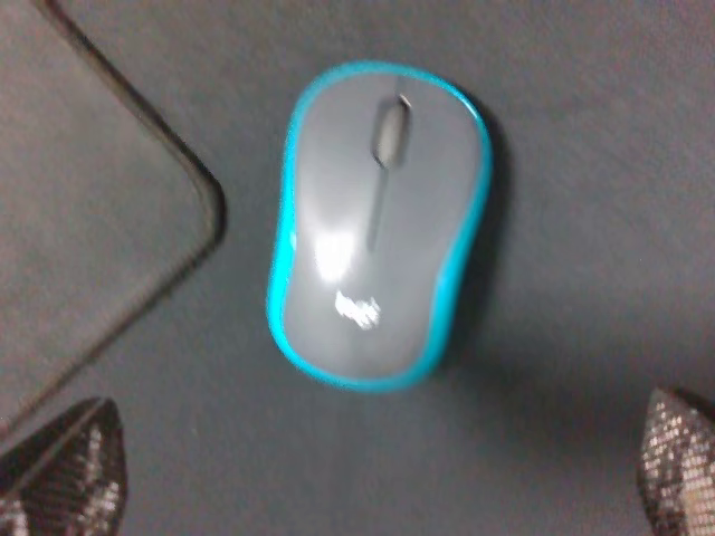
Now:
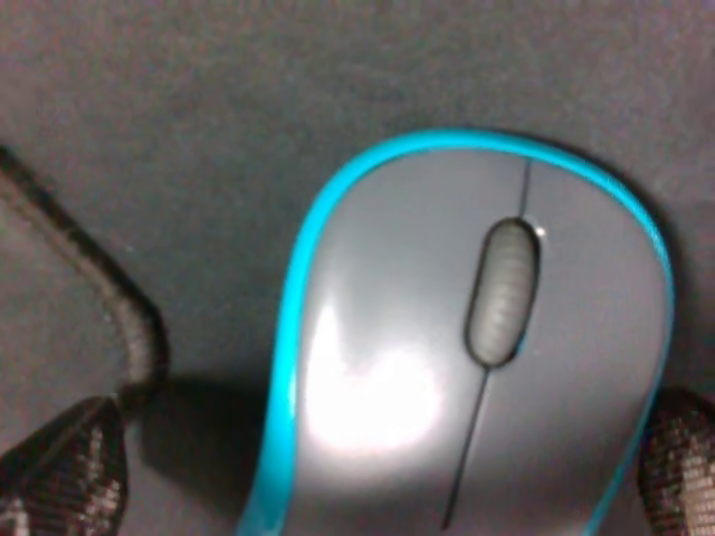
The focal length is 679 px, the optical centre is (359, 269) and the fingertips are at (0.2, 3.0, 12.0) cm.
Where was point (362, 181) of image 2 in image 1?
[320, 96]
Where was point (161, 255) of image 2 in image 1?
[222, 152]
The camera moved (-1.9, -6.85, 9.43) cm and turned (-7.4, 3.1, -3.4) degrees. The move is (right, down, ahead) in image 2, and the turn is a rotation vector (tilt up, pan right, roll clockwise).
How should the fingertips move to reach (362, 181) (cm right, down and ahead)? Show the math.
Match in image 1: (320, 96)
Lens distortion: small
With the camera's turn undone = (320, 96) rotated by (7.4, -3.1, 3.4) degrees = (294, -5)
Disparity in y = -5 - 181 = -186 px
Pixels from centre = -5 - 269 = -274 px
Depth = (focal length * move down - pixels from centre * move ahead) / disparity = (679 * (-6.85) - (-274) * 9.43) / (-186) = (-4651.15 - (-2583.82)) / (-186) = -2067.33 / (-186) = 11.1 cm
Right of the camera = (x - centre x) * depth / focal length = (362 - 359) * 11.1 / 679 = 0.0 cm
Down from the camera = (y - centre y) * depth / focal length = (181 - 269) * 11.1 / 679 = -1.4 cm
From the fingertips = (right, down, depth) - fingertips = (0.0, -1.4, 11.1) - (0.2, 3.0, 12.0) = (-0.2, -4.4, -0.9) cm
Would closing now pinch that exact spot? no
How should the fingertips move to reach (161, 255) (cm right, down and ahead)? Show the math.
Match in image 1: (222, 152)
Lens distortion: small
With the camera's turn undone = (222, 152) rotated by (7.4, -3.1, 3.4) degrees = (188, 48)
Disparity in y = 48 - 255 = -207 px
Pixels from centre = 48 - 269 = -221 px
Depth = (focal length * move down - pixels from centre * move ahead) / disparity = (679 * (-6.85) - (-221) * 9.43) / (-207) = (-4651.15 - (-2084.03)) / (-207) = -2567.12 / (-207) = 12.4 cm
Right of the camera = (x - centre x) * depth / focal length = (161 - 359) * 12.4 / 679 = -3.6 cm
Down from the camera = (y - centre y) * depth / focal length = (255 - 269) * 12.4 / 679 = -0.3 cm
From the fingertips = (right, down, depth) - fingertips = (-3.6, -0.3, 12.4) - (0.2, 3.0, 12.0) = (-3.8, -3.3, 0.4) cm
Would closing now pinch that exact spot? no
